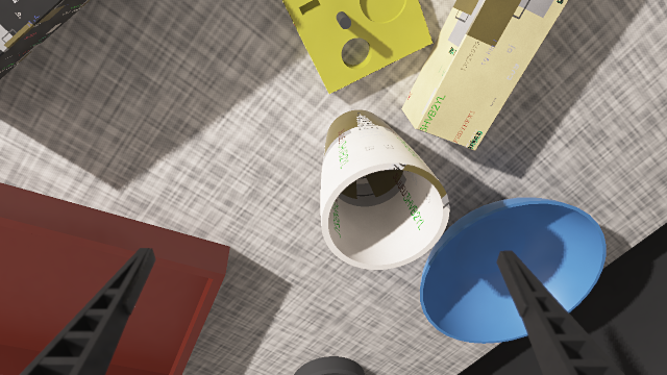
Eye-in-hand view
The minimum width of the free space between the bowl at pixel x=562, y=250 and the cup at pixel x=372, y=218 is 67 mm.
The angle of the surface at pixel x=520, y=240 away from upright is 90 deg.
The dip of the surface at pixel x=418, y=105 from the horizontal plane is 90 deg.
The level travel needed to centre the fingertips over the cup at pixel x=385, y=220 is 79 mm.
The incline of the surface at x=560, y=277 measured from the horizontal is 53 deg.
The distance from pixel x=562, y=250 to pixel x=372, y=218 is 227 mm.
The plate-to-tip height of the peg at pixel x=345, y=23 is 22 mm.
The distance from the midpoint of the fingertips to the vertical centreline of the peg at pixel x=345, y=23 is 43 mm.
